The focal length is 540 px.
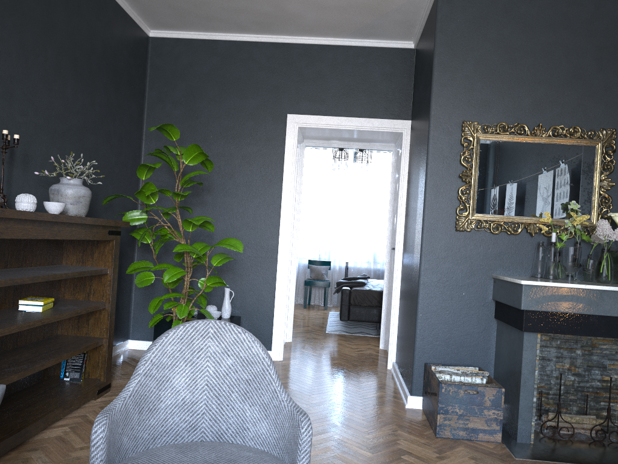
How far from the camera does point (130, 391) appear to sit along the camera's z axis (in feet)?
5.53

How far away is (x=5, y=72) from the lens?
118 inches

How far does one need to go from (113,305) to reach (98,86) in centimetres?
172

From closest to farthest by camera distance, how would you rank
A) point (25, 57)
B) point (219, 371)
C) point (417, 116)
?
point (219, 371) → point (25, 57) → point (417, 116)

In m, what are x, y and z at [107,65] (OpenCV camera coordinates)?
(-1.60, -1.38, 4.23)

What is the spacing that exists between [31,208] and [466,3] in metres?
3.13

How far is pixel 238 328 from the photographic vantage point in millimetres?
1898

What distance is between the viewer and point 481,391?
3.17 meters

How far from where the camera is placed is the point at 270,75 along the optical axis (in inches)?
197

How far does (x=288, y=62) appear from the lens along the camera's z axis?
196 inches

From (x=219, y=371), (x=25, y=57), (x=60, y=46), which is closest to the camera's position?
(x=219, y=371)

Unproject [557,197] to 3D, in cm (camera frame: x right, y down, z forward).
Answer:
(172, -30, 370)

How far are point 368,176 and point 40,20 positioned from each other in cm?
671

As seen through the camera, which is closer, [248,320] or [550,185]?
[550,185]

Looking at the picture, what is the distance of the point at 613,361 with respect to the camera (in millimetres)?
3651

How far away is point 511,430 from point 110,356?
2.65 metres

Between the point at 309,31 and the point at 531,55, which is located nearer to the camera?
the point at 531,55

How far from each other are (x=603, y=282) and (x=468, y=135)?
129cm

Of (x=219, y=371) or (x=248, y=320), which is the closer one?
(x=219, y=371)

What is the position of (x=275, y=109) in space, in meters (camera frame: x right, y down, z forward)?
(-0.31, -1.22, 4.99)

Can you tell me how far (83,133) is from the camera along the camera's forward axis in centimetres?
393

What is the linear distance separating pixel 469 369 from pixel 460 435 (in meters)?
0.48

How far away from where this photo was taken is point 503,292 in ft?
11.5
